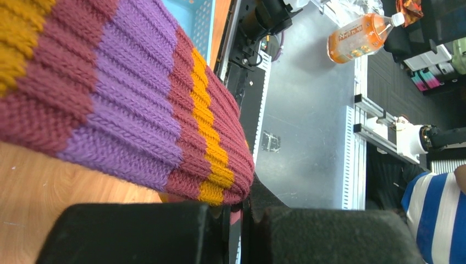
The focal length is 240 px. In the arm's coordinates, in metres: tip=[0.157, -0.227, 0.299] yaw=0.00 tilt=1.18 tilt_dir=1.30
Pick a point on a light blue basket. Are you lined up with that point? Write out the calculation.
Light blue basket: pixel (193, 12)
Where the gripper would land if lowered vertically: (141, 178)
Offset right in the image ≈ 0.059 m
Offset up in the image ≈ 0.330 m
Image right, in the arm's axes = (cos(yaw), sin(yaw)) = (cos(0.00), sin(0.00)) = (1.000, 0.000)
Image up, in the arm's axes = (-sin(yaw), cos(yaw)) = (0.000, 1.000)
Move = offset right * image right + offset up * image up = 0.059 * (1.000, 0.000) + 0.330 * (0.000, 1.000) = (0.059, 0.330) m
New position = tip + move = (0.157, -0.227) + (0.059, 0.330) = (0.216, 0.103) m
Length of the move = sqrt(0.059^2 + 0.330^2) = 0.335 m
Lined up (within 0.02 m)? 0.335 >= 0.02, so no
